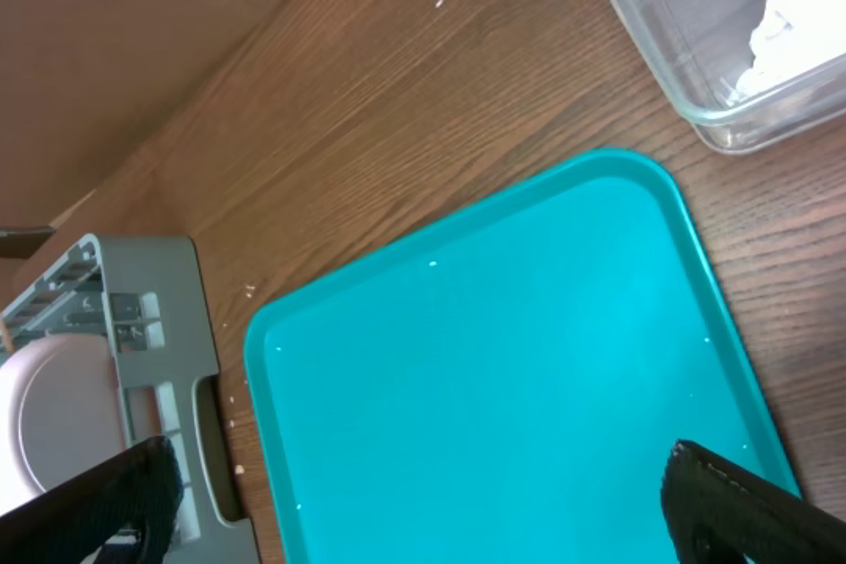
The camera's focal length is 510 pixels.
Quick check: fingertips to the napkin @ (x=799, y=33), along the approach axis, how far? 20.2 cm
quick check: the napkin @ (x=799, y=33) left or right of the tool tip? right
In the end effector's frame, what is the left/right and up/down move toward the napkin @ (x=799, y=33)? 18.4 cm right and 7.9 cm up
